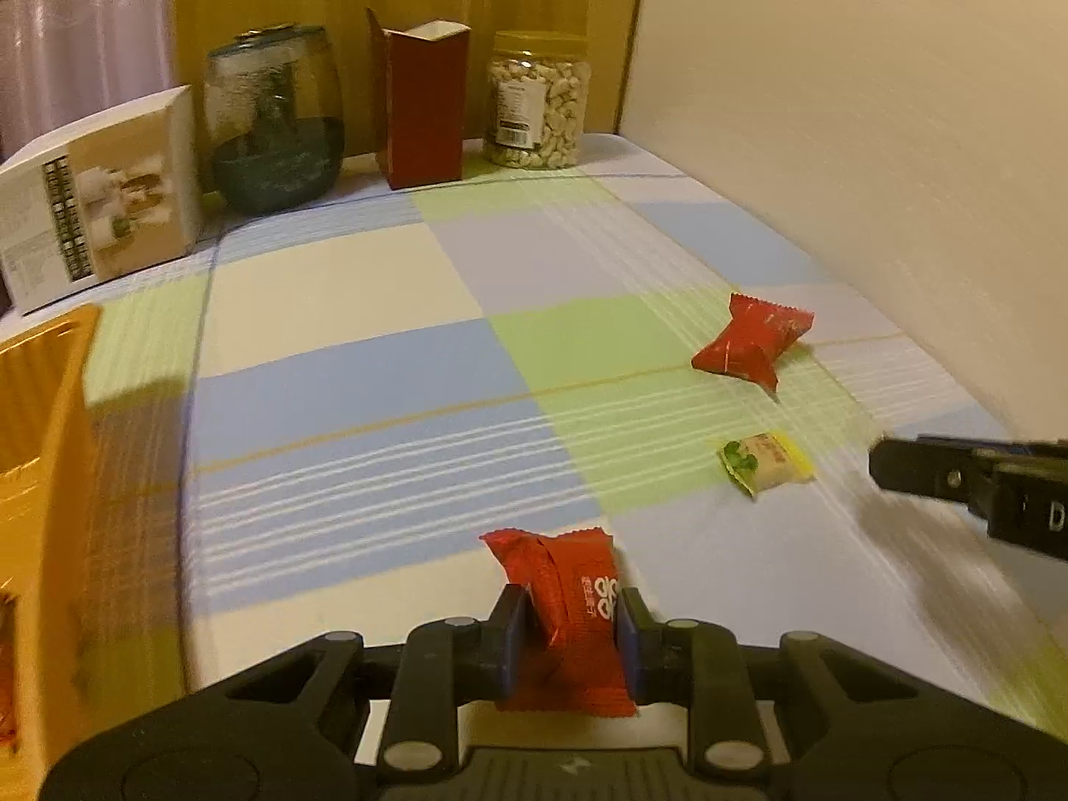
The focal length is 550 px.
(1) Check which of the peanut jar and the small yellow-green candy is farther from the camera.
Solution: peanut jar
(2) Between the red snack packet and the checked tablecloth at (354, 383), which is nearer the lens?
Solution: red snack packet
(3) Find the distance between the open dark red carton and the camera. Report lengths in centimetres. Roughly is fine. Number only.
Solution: 38
